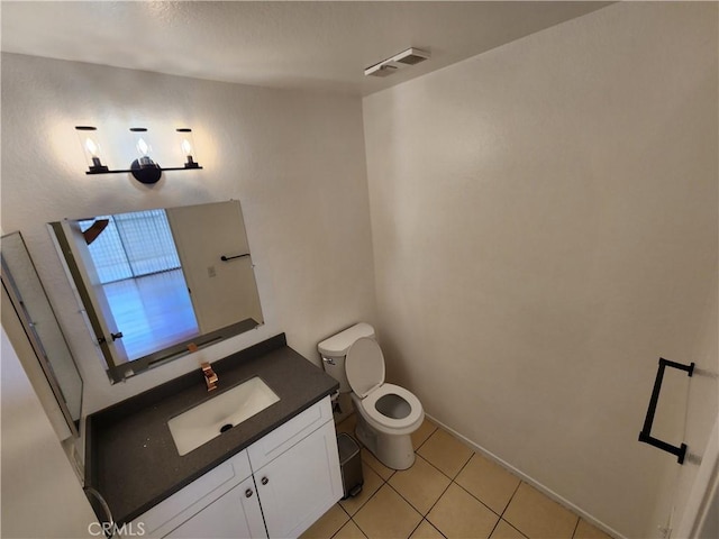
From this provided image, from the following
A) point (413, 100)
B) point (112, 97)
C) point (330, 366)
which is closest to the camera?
point (112, 97)

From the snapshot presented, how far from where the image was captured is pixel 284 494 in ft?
4.95

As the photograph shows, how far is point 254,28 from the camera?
40.0 inches

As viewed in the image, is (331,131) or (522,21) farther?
(331,131)

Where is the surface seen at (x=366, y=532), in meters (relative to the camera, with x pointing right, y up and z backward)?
(0.04, -1.48, -1.72)

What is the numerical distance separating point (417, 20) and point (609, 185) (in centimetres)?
97

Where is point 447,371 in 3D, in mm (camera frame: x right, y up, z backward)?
(619, -713, -2145)

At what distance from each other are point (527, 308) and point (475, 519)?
4.09 ft

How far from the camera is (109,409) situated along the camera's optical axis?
141 centimetres

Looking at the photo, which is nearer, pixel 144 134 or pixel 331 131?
pixel 144 134

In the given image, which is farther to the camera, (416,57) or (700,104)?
(416,57)

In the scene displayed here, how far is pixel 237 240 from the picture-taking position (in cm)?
170

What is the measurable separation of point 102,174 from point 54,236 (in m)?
0.30

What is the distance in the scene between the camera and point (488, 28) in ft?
3.91

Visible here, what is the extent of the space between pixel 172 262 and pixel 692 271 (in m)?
2.21

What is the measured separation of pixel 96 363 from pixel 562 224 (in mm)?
2167

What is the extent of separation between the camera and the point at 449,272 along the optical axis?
74.9 inches

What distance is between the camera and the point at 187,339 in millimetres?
1652

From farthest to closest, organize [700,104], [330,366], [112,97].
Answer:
[330,366] → [112,97] → [700,104]

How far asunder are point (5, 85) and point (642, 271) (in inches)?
95.5

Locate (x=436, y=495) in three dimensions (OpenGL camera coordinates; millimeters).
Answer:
(475, -1398, -1888)

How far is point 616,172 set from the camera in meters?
1.20

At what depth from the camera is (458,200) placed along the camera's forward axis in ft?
5.66
